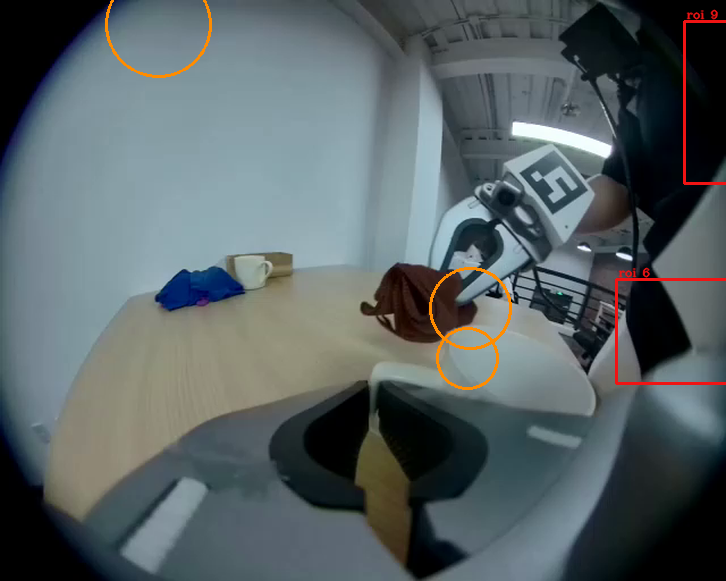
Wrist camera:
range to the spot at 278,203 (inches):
23.0
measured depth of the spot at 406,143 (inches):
32.0
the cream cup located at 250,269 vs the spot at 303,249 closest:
cream cup located at 250,269
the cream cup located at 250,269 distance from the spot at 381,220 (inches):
31.1
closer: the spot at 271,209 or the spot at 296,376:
spot at 296,376
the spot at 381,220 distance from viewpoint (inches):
38.4
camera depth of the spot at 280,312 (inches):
12.2
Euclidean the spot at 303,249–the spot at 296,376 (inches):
25.5
